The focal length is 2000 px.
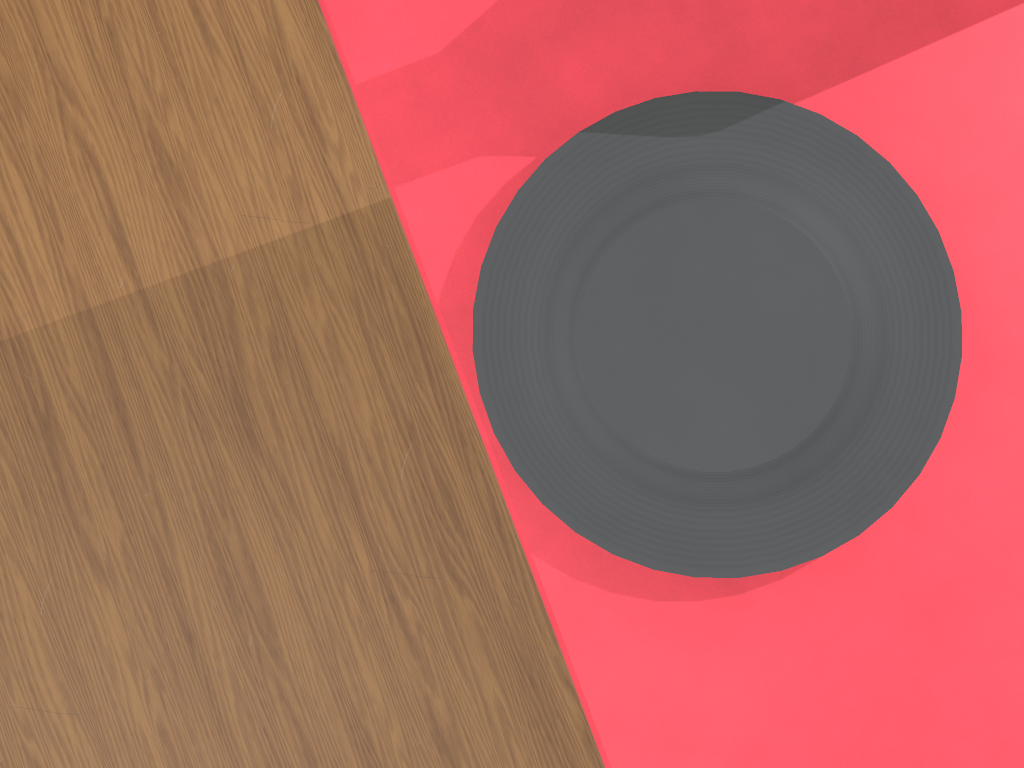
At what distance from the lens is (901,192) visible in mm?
746

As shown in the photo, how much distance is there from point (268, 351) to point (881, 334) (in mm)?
898

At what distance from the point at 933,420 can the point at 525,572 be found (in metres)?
0.852

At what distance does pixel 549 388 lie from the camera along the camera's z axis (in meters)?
0.743

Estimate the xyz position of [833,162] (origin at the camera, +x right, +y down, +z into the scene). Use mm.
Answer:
(120, -83, 749)

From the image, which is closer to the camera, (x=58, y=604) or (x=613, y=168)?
(x=613, y=168)

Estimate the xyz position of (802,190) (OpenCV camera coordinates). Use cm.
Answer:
(10.9, -7.3, 75.1)

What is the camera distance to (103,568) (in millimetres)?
1566

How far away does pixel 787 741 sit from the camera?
0.743m

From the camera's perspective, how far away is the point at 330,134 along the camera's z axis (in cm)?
159.7

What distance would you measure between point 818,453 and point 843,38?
0.526ft

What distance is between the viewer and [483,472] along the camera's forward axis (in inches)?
62.00

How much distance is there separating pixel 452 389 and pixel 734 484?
0.846 m

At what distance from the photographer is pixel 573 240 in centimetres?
74.9

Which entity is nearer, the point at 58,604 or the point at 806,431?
the point at 806,431

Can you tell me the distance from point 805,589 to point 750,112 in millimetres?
180

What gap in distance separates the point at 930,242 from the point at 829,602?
0.140m

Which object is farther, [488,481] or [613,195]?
[488,481]

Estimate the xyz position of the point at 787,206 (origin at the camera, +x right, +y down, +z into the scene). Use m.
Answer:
(0.104, -0.067, 0.754)

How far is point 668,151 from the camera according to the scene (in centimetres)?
75.0

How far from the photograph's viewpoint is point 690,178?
2.471 feet
